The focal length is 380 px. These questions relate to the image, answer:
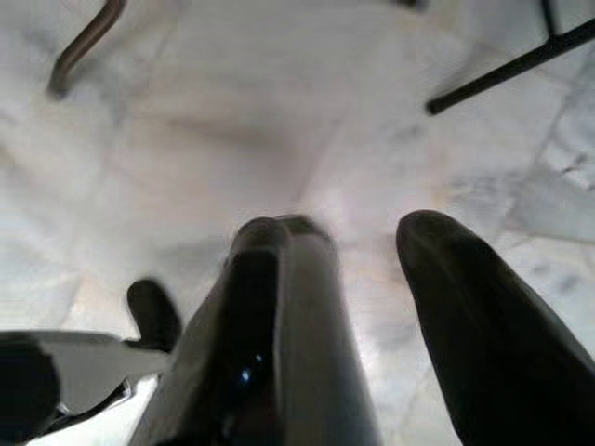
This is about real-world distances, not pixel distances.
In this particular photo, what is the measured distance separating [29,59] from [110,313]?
0.454 metres

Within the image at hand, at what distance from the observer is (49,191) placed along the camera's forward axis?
64.1 cm

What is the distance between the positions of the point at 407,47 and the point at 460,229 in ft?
2.133

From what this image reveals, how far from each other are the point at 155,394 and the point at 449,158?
2.179 ft

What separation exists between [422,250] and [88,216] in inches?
26.60

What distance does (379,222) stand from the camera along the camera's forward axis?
64.8cm

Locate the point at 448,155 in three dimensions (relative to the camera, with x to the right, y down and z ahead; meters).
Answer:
(0.261, -0.108, 0.649)

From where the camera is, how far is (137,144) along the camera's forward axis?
25.30 inches

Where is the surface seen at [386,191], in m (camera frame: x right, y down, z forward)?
(0.153, -0.045, 0.650)

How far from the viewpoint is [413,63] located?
0.643m

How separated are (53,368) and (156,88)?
0.477 metres

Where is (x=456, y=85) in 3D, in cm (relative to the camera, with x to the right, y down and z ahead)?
(25.9, -21.6, 61.4)

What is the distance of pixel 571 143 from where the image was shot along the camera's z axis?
65.9 centimetres

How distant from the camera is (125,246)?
0.638 meters

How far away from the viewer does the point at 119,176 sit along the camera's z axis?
64.2 centimetres

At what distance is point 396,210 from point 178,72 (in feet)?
1.450

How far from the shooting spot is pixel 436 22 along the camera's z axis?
0.628 meters

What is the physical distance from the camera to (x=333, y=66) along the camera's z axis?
25.60 inches
